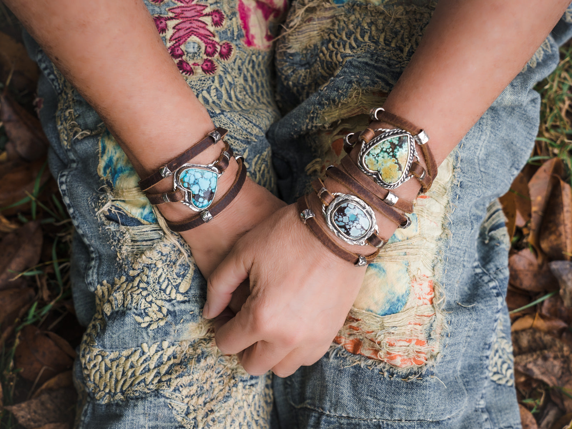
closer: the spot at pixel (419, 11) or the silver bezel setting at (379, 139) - The silver bezel setting at (379, 139).
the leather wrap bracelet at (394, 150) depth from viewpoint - 13.2 inches.
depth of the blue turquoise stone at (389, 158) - 13.1 inches.
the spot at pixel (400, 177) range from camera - 13.3 inches.
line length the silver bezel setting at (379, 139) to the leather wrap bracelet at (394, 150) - 0.5 inches.
